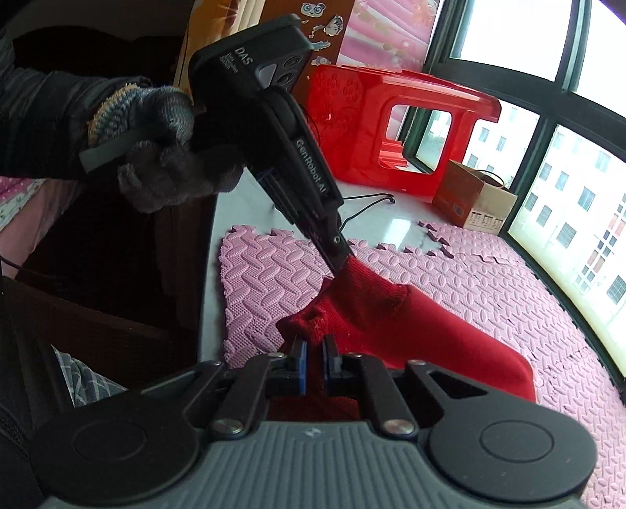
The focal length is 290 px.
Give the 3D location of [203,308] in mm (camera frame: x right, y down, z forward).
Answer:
(-109, 37, 277)

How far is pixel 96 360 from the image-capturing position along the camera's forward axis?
27.7 cm

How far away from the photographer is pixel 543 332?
39.2 centimetres

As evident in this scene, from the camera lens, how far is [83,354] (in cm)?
27.2

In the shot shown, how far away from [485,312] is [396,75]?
21.69 inches

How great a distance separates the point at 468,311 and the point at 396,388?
0.38 meters

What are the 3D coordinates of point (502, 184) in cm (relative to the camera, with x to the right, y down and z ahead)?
(57.8, -26.4, 71.8)

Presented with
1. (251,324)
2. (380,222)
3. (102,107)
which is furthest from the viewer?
(380,222)

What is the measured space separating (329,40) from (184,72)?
539 millimetres

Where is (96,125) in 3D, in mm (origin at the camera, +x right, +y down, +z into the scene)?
(-164, -111, 155)

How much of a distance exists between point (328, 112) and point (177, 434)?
0.75m

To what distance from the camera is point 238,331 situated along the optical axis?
257 millimetres

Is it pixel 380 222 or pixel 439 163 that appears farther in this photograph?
pixel 439 163

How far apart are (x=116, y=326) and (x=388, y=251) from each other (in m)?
0.41

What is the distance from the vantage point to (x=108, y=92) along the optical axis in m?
0.15

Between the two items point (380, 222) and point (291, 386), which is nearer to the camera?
point (291, 386)

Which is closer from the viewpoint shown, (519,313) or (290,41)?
(290,41)

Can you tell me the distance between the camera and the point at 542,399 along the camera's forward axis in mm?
271

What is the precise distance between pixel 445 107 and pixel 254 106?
67.3 cm

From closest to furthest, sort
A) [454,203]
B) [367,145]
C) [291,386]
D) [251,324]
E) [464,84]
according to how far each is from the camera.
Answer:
[291,386] → [251,324] → [367,145] → [454,203] → [464,84]

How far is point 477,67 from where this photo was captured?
734 millimetres

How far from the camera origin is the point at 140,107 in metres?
0.16

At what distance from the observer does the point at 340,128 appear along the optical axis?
631 mm
